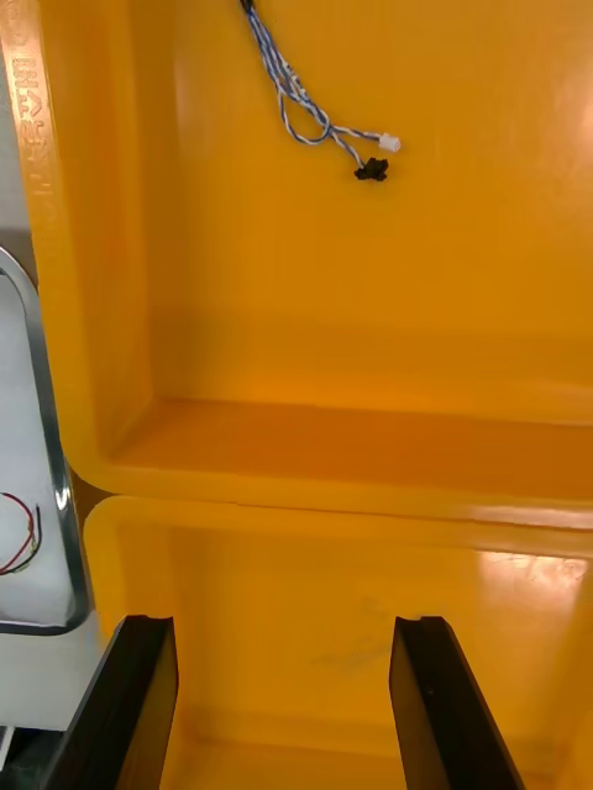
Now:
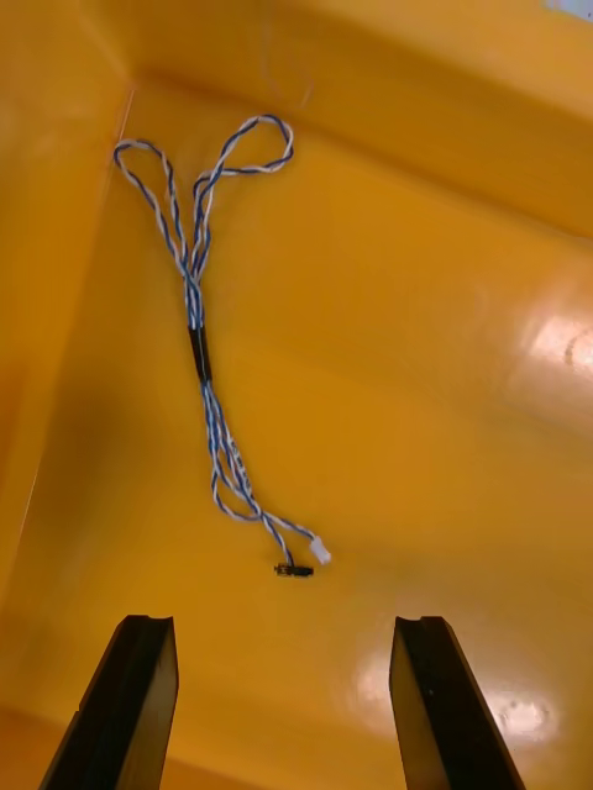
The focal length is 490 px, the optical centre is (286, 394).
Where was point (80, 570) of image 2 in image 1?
[198, 242]
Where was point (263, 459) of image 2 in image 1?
[319, 73]
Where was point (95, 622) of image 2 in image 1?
[223, 288]
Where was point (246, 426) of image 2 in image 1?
[295, 44]
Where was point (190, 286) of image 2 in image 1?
out of view
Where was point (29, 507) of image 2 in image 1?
[142, 196]
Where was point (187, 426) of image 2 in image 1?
[246, 65]
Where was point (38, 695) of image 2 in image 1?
[197, 372]
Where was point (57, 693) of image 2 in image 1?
[211, 365]
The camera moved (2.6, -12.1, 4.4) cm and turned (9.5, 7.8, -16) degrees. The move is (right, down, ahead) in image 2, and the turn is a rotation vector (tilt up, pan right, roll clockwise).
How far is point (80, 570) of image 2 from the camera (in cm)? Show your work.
Match in image 1: (198, 242)
Lens distortion: small
With the camera's turn undone = (198, 242) rotated by (-9.5, -7.8, 16) degrees = (167, 297)
Disparity in y = 297 - 570 = -273 px
Pixels from centre = 297 - 394 = -97 px
Depth = (focal length × move down - pixels from centre × move ahead) / disparity = (490 × (-12.1) - (-97) × 4.4) / (-273) = (-5929 - (-426.8)) / (-273) = -5502.2 / (-273) = 20.2 cm
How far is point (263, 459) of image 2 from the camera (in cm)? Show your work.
Match in image 1: (319, 73)
Lens distortion: small
With the camera's turn undone = (319, 73) rotated by (-9.5, -7.8, 16) degrees = (321, 191)
Disparity in y = 191 - 459 = -268 px
Pixels from centre = 191 - 394 = -203 px
Depth = (focal length × move down - pixels from centre × move ahead) / disparity = (490 × (-12.1) - (-203) × 4.4) / (-268) = (-5929 - (-893.2)) / (-268) = -5035.8 / (-268) = 18.8 cm
